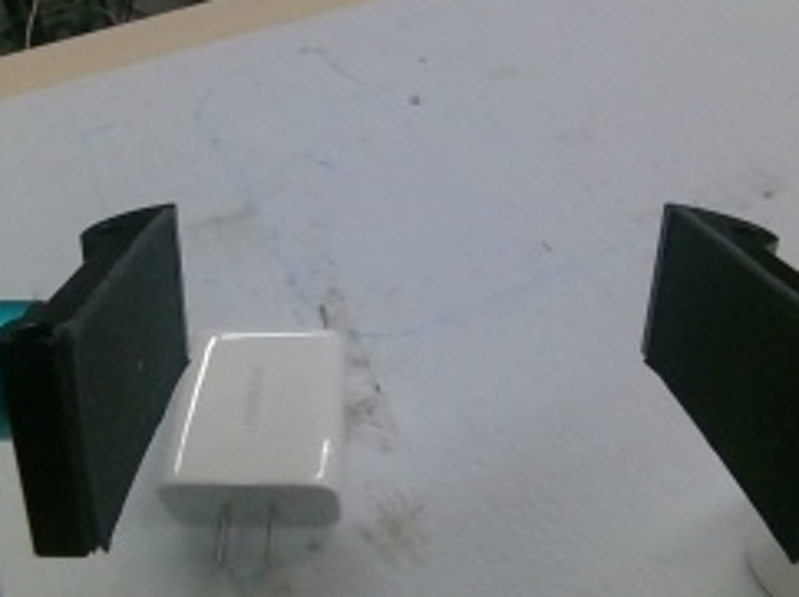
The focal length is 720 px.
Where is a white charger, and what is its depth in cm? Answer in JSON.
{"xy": [259, 427], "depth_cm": 19.1}
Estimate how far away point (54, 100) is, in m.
0.343
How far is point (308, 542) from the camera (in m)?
0.196
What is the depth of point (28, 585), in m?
0.190
